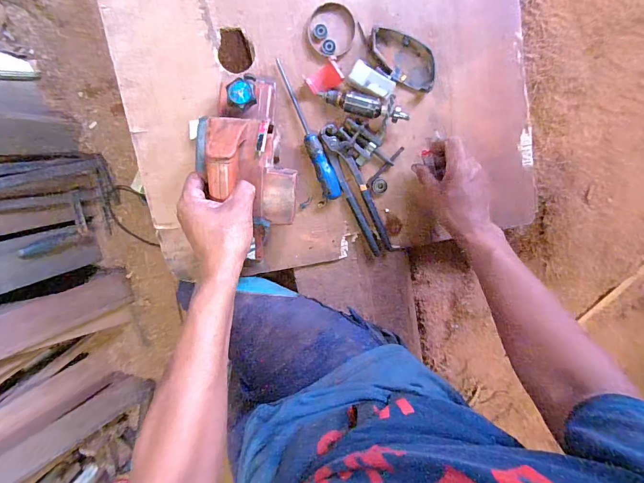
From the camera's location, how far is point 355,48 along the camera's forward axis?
1.803ft

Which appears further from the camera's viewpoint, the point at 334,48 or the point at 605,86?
the point at 605,86

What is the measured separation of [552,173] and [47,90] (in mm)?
1503

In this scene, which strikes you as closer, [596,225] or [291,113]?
[291,113]

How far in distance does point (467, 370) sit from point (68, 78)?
151.1 cm

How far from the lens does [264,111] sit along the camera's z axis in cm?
50.7

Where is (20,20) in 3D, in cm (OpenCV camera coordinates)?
(-96.4, -70.6, 114.0)

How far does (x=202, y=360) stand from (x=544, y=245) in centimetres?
64.9

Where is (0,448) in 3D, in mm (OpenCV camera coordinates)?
(-991, 638, 1097)

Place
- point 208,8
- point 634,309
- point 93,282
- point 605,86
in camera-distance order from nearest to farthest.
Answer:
point 208,8, point 605,86, point 634,309, point 93,282

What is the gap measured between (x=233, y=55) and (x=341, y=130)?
8.00 inches

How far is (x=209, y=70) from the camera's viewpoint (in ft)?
1.80

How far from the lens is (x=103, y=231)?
4.302ft

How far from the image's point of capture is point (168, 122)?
0.56 metres

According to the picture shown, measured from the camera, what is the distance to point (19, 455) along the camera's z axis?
3.788ft

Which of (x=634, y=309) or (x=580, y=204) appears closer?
(x=580, y=204)

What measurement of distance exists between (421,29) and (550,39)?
0.700 feet

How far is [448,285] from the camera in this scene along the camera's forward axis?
714mm

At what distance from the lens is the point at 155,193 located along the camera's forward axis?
1.881 ft

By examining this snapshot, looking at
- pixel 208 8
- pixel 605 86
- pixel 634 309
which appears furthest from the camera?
pixel 634 309

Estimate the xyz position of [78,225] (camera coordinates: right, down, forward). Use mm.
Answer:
(-858, -55, 1255)

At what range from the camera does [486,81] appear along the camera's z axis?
1.892ft

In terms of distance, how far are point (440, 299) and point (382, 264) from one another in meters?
0.18
